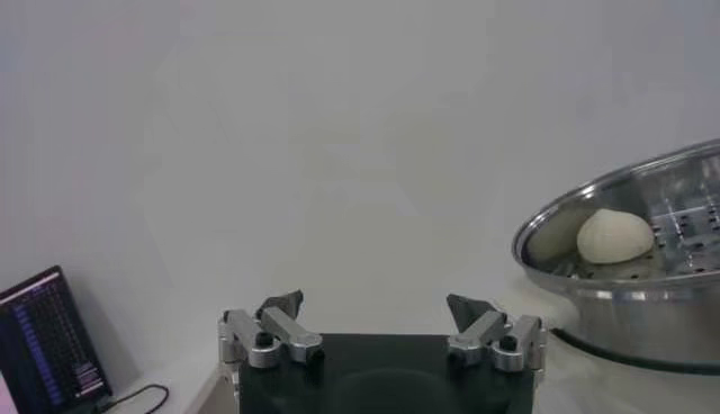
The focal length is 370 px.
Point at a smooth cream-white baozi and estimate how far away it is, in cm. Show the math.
Pixel: (615, 237)
Edges: (615, 210), (615, 262)
Size in the image = 262 - 210 = 52 px
Real size: about 6.0 cm
Depth = focal length * real size / size in the image = 370 * 6.0 / 52 = 42.7 cm
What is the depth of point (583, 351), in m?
0.324
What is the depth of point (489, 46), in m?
0.625
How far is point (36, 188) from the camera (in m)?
0.658
